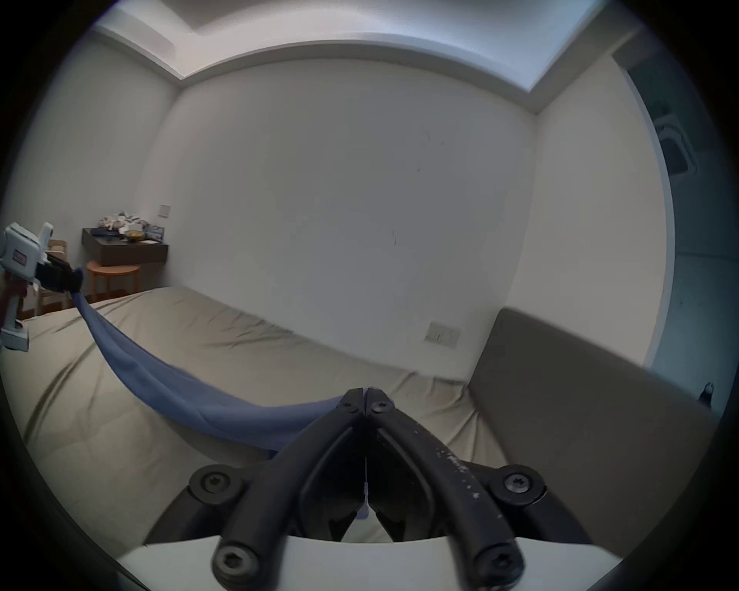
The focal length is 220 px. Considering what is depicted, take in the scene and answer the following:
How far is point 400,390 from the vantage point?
91.5cm

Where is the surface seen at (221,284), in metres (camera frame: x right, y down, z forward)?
(-0.931, -0.075, 1.169)

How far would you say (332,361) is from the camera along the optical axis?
39.73 inches

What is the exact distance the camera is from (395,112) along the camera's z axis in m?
0.94

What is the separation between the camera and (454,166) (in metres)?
0.97

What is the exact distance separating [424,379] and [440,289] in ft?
1.56

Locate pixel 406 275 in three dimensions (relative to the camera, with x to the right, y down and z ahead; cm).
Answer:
(18.1, -10.4, 107.0)

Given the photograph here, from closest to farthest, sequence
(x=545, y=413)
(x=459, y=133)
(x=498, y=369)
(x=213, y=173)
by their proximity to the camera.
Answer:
1. (x=545, y=413)
2. (x=498, y=369)
3. (x=459, y=133)
4. (x=213, y=173)

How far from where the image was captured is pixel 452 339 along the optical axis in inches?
43.13

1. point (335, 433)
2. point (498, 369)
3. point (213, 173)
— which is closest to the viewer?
point (335, 433)

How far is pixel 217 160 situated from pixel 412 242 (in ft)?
4.58

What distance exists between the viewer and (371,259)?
1.07m

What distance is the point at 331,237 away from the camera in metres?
1.07

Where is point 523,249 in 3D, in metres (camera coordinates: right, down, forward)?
(0.828, -0.251, 0.972)

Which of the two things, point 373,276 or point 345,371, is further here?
point 373,276

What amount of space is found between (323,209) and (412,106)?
32.00 inches

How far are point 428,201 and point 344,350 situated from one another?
898mm

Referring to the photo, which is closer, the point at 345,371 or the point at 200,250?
the point at 345,371

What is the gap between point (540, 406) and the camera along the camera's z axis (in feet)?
1.63

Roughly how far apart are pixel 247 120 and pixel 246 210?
0.69m

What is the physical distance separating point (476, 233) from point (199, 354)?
137.1 centimetres

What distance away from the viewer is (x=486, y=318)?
1061mm

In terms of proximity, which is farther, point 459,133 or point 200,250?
point 200,250
